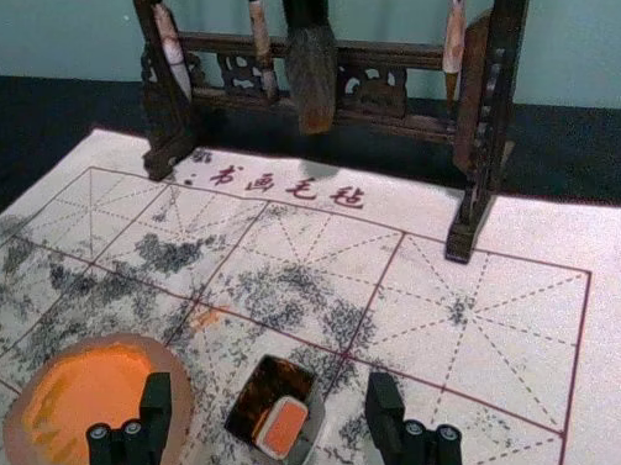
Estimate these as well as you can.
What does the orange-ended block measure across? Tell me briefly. Something like 0.012 meters.
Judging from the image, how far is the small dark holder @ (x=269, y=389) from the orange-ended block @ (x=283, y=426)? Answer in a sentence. It's about 0.038 meters.
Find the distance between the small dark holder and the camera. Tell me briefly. Estimated at 0.204 meters.
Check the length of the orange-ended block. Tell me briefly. 0.020 meters end to end.
